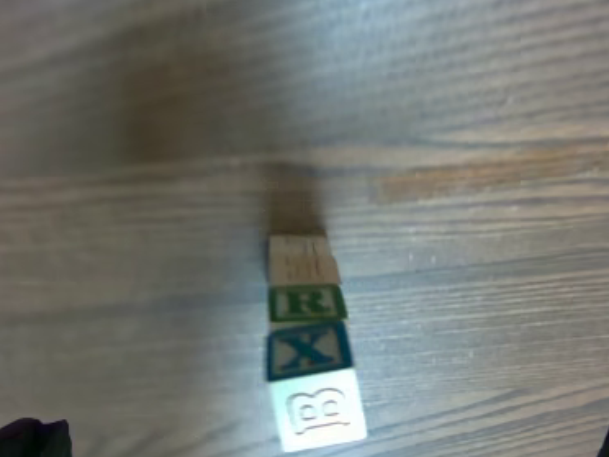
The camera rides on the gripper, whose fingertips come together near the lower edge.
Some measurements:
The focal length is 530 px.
Q: How far are the fingers' ends from the green-marked cube?
A: Around 4.6 inches to the green-marked cube.
